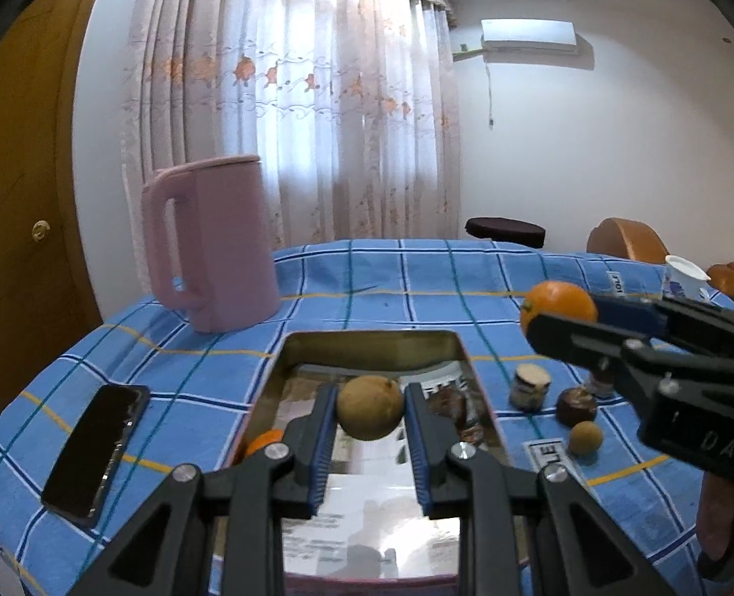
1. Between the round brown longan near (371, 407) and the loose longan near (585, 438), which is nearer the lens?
round brown longan
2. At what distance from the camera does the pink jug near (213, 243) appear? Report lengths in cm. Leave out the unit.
32.6
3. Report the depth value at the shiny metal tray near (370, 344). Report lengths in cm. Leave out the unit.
26.5
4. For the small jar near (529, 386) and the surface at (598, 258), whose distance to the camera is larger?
surface at (598, 258)
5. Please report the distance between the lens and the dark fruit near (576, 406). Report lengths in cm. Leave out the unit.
19.0
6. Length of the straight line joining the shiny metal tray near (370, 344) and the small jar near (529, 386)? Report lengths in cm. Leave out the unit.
14.0
